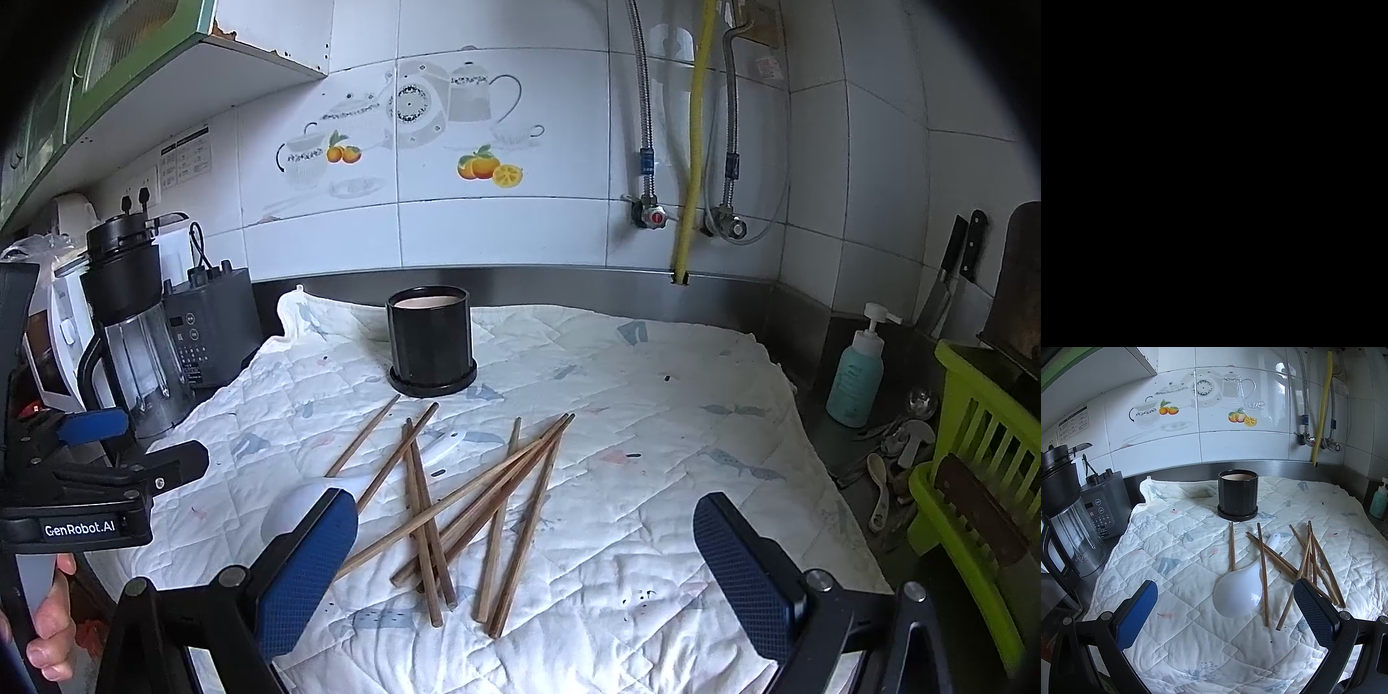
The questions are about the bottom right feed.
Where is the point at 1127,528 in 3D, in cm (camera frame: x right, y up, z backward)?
(-25.5, -1.8, -43.3)

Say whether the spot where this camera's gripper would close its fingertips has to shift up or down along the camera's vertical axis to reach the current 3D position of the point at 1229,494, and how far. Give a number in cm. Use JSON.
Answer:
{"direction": "up", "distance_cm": 10.6}

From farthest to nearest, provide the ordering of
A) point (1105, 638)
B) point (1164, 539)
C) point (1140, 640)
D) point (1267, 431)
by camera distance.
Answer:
point (1267, 431) > point (1164, 539) > point (1140, 640) > point (1105, 638)

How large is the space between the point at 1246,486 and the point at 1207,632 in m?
0.309

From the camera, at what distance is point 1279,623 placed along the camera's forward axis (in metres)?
0.185

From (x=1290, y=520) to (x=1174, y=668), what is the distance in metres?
0.413

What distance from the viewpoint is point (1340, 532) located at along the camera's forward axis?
1.096 feet

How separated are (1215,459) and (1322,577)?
47.4 centimetres

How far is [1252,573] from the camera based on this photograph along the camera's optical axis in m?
0.257

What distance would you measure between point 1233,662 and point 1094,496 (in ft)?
1.466

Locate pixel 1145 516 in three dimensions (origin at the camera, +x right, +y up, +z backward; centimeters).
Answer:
(-21.4, 1.6, -47.3)

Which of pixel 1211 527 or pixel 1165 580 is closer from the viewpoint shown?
pixel 1165 580

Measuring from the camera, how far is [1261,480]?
0.555m

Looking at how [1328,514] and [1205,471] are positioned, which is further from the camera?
[1205,471]

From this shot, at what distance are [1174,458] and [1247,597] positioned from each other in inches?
18.80

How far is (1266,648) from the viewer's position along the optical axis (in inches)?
6.21

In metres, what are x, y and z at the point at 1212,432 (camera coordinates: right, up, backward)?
(-0.012, 0.290, -0.488)

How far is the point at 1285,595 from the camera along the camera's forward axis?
222 millimetres

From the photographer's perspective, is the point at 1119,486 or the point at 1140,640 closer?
the point at 1140,640

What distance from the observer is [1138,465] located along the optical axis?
512 millimetres

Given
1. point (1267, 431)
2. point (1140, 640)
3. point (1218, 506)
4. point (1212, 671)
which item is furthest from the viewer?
point (1267, 431)

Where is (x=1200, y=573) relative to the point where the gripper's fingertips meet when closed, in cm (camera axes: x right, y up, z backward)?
(-3.4, -4.9, -15.3)

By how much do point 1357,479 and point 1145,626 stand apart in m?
0.838

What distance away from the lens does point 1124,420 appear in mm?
416

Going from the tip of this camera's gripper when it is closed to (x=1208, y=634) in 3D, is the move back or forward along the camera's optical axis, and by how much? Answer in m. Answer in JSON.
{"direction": "forward", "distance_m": 0.056}

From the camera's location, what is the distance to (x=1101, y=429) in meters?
0.414

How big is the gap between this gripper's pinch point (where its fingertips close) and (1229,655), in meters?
0.131
